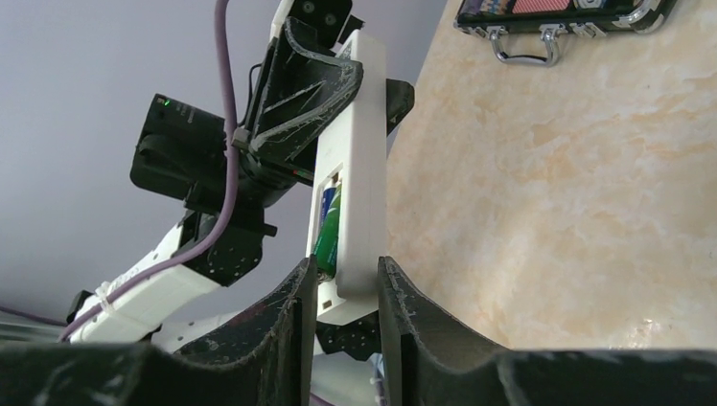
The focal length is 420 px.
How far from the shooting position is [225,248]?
0.349m

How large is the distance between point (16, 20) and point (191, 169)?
18.39 inches

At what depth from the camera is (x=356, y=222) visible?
159 millimetres

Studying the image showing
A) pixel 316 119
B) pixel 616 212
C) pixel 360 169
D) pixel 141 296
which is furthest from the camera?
pixel 141 296

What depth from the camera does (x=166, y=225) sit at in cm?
69.7

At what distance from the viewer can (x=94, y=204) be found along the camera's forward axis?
0.651 metres

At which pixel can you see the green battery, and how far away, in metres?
(326, 235), 0.162 metres

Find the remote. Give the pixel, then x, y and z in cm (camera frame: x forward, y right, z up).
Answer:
(362, 158), at (17.5, 0.2, 1.9)

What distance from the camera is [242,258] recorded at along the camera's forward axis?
0.360 metres

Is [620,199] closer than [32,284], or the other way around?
[620,199]

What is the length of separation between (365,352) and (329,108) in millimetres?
367

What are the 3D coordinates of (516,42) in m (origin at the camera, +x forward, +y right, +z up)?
(0.527, 0.201, 0.205)

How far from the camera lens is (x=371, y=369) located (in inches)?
24.39

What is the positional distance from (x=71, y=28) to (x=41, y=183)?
0.762 feet

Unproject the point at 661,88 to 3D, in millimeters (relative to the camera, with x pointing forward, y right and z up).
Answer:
(351, 260, 98)

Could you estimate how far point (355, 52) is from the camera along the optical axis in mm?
209

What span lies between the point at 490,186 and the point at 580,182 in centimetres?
12.0

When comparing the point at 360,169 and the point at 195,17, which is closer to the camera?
the point at 360,169

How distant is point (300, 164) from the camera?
0.243 m
